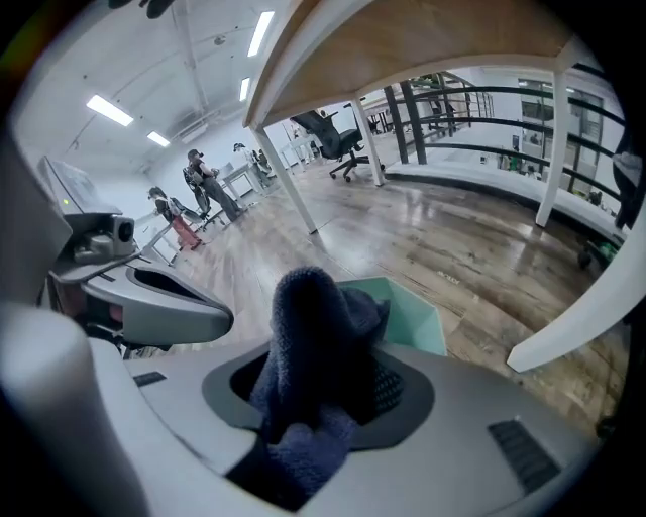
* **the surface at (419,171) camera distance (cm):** 86.3
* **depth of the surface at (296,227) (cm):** 113.6
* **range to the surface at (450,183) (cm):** 71.6
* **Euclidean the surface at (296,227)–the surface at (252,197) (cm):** 326.6
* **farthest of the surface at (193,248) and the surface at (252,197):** surface at (252,197)
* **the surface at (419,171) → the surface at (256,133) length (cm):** 102.0
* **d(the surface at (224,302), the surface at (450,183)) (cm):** 158.6
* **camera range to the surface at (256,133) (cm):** 57.5
